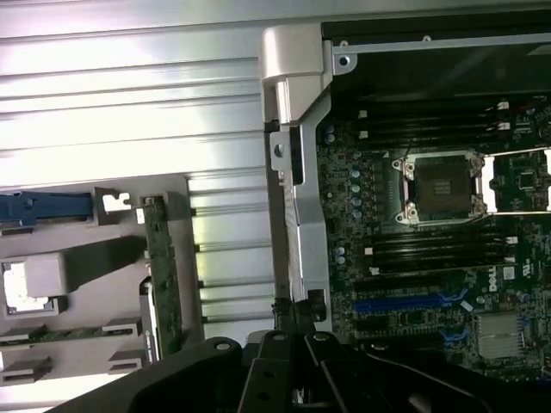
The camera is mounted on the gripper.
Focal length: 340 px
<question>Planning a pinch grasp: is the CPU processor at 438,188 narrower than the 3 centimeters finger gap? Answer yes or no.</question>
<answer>No</answer>
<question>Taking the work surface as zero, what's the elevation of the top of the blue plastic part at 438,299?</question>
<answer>3.2 centimeters</answer>
